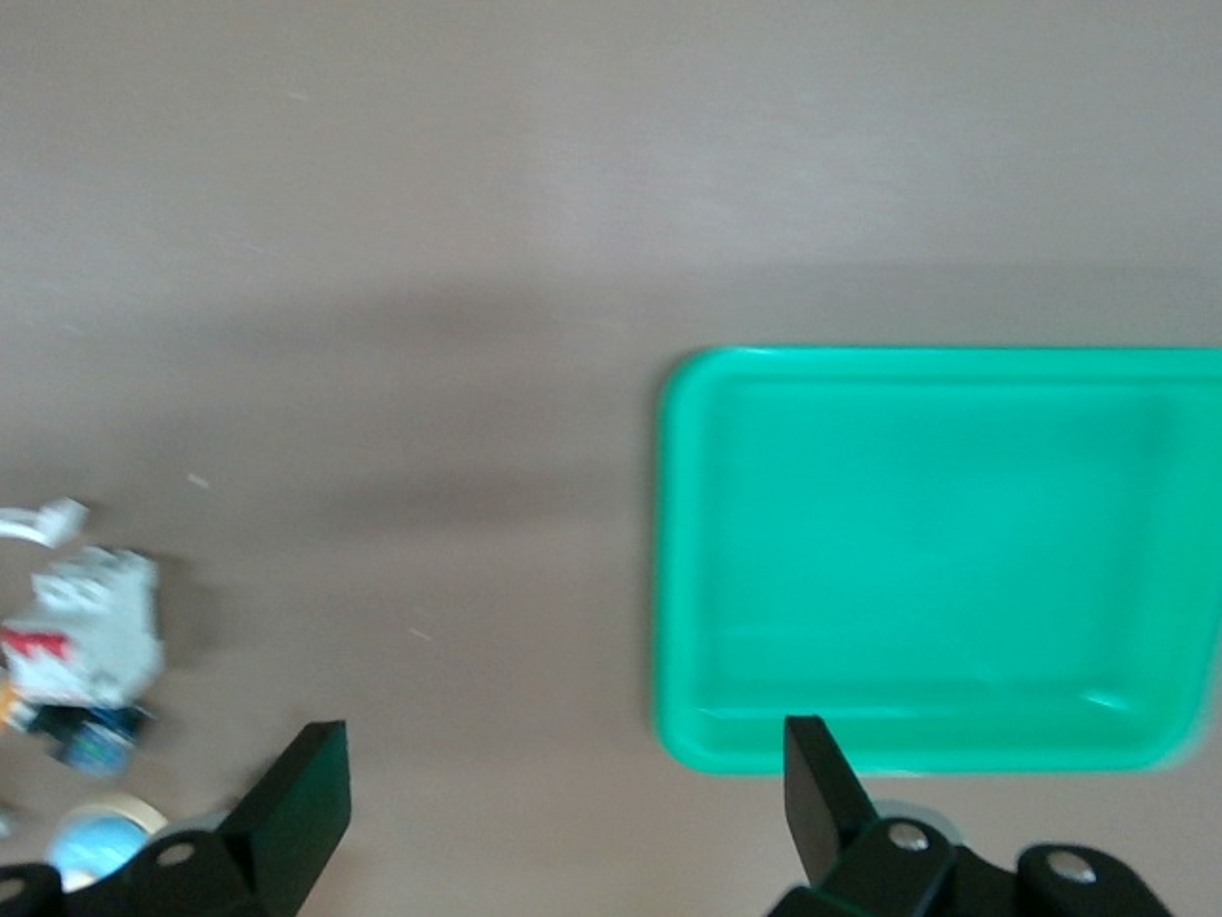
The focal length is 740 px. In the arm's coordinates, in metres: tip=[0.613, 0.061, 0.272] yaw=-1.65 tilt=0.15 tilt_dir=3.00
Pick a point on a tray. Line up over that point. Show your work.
Tray: at (934, 746)
Going straight down, the gripper lands at: (595, 443)
Gap right in the picture ~ 0.209 m
Gap up in the picture ~ -0.195 m
Picture right, in the arm's axes = (cos(yaw), sin(yaw)) = (cos(-1.65), sin(-1.65)) = (-0.079, -0.997)
Picture up, in the arm's axes = (-sin(yaw), cos(yaw)) = (0.997, -0.079)
Move = gap right * picture right + gap up * picture up = 0.209 * (-0.079, -0.997) + (-0.195) * (0.997, -0.079) = (-0.211, -0.193) m
New position = tip + move = (0.613, 0.061) + (-0.211, -0.193) = (0.402, -0.132) m
Length of the move = sqrt((-0.211)**2 + (-0.193)**2) = 0.286 m
Lined up already (within 0.02 m)? 0.286 >= 0.02, so no
